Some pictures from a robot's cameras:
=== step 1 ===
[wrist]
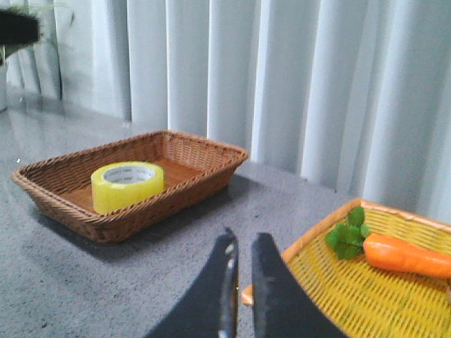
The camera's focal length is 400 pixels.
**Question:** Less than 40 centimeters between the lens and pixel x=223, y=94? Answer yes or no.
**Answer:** No

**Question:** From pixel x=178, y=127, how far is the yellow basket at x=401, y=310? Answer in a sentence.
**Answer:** As the crow flies, pixel x=178, y=127 to the yellow basket at x=401, y=310 is 71.1 centimeters.

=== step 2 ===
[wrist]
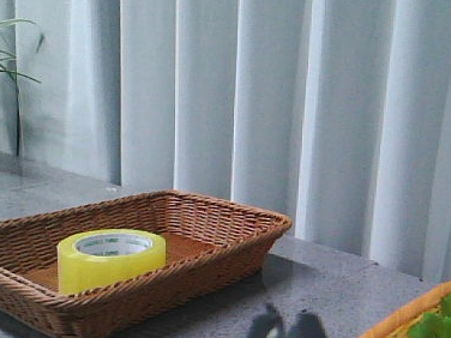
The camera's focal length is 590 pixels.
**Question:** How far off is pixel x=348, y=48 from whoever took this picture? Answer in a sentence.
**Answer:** In camera coordinates, pixel x=348, y=48 has a depth of 81.3 centimeters.

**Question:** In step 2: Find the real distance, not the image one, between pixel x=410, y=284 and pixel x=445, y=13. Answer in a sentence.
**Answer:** Pixel x=410, y=284 and pixel x=445, y=13 sit about 34.2 centimeters from each other.

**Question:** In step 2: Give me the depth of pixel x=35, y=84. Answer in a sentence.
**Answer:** The z-distance from the camera to pixel x=35, y=84 is 130.8 centimeters.

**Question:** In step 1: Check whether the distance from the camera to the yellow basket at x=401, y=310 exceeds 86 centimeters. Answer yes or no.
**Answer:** No

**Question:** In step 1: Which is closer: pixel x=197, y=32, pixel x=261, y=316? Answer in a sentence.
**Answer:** Of pixel x=197, y=32 and pixel x=261, y=316, the shallower in depth is pixel x=261, y=316.

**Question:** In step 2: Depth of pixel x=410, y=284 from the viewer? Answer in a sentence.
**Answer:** Pixel x=410, y=284 has a depth from the camera of 70.9 centimeters.

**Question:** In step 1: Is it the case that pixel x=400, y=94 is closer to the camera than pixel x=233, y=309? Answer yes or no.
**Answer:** No

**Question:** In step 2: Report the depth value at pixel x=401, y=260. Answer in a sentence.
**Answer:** Relative to the camera, pixel x=401, y=260 sits at a depth of 79.0 centimeters.

